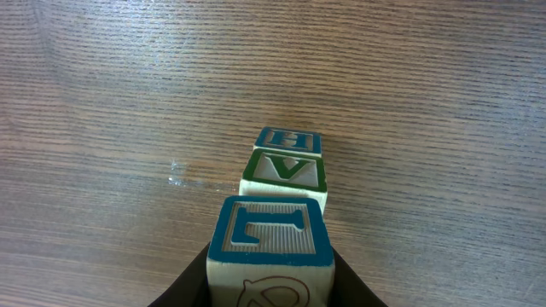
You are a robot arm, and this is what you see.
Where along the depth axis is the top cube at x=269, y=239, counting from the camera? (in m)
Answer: 0.072 m
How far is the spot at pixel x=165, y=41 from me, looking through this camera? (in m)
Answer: 0.137 m
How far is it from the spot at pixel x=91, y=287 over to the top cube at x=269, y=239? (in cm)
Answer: 21.5 cm
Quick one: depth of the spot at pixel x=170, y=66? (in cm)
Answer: 14.1 cm
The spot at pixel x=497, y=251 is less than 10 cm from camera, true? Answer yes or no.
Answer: No
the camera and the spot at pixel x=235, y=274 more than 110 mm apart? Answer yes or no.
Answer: No
